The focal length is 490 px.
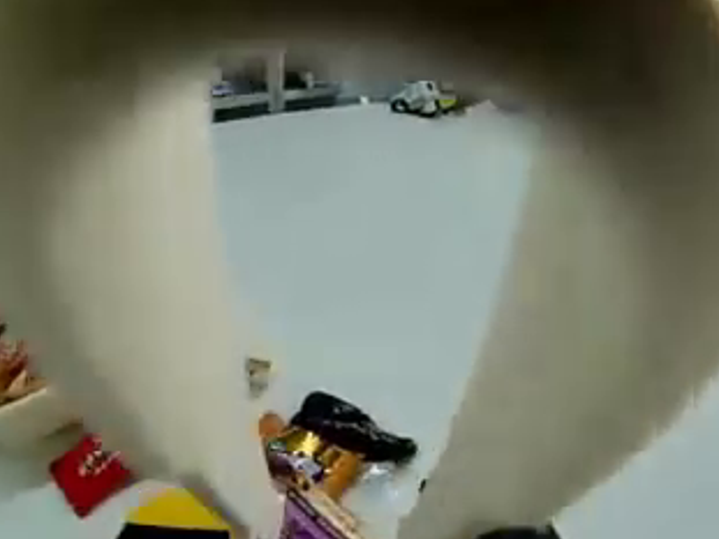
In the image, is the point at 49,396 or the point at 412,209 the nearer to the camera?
the point at 49,396

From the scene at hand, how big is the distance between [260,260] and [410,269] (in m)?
0.10

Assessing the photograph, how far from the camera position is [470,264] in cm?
33.8

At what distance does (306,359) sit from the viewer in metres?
0.23

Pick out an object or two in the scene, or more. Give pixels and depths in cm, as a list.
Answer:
- crumpled black wrapper (347, 426): 17.6 cm
- small flat red packet (89, 470): 14.6 cm
- gold wrapper (306, 456): 16.1 cm

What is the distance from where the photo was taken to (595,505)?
0.484 feet

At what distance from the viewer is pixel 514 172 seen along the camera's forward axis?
0.60m

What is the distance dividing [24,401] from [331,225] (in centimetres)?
29.5

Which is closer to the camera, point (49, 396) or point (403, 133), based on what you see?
point (49, 396)

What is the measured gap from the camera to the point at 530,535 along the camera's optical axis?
0.07 m

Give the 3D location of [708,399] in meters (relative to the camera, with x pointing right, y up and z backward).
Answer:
(0.177, -0.065, -0.194)

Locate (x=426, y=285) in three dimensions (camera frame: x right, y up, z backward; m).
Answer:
(0.043, -0.010, -0.308)

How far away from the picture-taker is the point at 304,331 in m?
0.26

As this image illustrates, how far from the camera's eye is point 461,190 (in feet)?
1.66

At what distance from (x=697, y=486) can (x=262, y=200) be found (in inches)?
16.72

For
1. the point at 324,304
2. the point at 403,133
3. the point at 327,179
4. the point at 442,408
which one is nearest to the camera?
the point at 442,408

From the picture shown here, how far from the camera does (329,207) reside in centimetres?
45.2

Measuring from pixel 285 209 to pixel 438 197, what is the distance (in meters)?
0.15
